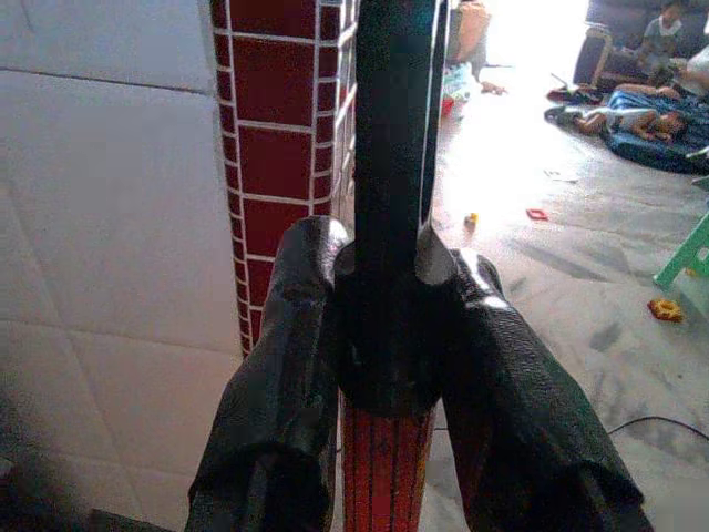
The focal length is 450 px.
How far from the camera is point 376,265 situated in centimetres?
6.9

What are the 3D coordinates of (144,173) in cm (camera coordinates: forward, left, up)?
(31.9, 15.0, 6.5)

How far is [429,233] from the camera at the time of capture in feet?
0.238

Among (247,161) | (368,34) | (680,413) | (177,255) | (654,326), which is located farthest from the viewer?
(654,326)

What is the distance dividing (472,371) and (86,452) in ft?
2.140

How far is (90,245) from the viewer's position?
366 mm

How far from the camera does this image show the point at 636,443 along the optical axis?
94.7 centimetres

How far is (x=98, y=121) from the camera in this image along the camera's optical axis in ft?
0.980

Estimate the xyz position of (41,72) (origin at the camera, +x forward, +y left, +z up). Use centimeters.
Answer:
(28.4, 19.8, 12.1)

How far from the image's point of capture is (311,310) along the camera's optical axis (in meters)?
0.074

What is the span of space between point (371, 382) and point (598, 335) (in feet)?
4.273

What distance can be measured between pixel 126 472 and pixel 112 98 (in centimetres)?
50.0

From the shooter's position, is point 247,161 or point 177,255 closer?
point 247,161

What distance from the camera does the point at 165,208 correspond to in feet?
1.098

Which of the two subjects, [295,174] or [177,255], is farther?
[177,255]

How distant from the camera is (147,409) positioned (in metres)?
0.493

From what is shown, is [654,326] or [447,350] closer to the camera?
[447,350]

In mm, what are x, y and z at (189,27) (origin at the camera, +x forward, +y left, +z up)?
(257, 95, 135)

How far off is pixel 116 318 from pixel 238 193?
0.653 feet

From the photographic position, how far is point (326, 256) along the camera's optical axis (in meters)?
0.086

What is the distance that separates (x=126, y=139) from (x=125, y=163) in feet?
0.063

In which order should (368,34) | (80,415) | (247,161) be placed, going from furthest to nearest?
(80,415) → (247,161) → (368,34)

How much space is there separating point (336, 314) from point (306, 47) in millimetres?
218
